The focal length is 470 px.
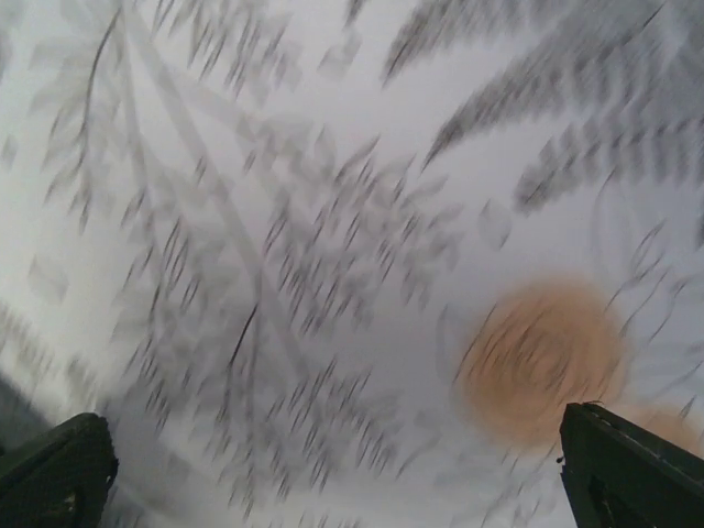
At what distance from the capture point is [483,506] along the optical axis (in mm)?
114

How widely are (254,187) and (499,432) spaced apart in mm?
78

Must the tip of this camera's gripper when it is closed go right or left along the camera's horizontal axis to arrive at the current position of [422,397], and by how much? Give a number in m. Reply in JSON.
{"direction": "right", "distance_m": 0.018}

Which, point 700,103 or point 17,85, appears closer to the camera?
point 17,85

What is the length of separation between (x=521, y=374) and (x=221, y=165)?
79 mm

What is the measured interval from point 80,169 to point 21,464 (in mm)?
51

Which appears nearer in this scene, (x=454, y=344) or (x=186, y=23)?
(x=186, y=23)

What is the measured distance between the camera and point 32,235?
8.5 cm

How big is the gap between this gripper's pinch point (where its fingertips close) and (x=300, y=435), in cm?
1.2

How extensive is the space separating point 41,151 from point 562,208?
0.340ft

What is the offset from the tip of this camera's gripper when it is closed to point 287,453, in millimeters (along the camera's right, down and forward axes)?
(-12, 7, 7)

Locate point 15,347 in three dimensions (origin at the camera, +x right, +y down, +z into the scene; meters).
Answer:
(-0.066, 0.016, 0.088)

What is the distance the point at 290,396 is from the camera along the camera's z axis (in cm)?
10.0

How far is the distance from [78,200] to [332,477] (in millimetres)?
78

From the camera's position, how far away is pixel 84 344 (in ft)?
0.297

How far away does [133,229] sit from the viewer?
0.290ft

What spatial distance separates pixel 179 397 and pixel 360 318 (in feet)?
0.134

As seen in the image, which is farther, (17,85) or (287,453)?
(287,453)

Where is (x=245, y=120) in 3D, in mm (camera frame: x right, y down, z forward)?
(-20, -27, 88)

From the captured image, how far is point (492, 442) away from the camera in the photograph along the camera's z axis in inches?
4.35

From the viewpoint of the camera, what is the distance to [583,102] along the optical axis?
0.099m

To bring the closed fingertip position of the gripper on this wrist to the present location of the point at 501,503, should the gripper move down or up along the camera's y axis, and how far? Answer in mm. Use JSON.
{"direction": "down", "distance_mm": 23}

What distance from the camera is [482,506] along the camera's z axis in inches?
4.47

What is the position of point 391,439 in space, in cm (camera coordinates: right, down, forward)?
(0.9, 3.9, 10.6)

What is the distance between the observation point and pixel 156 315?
92 mm
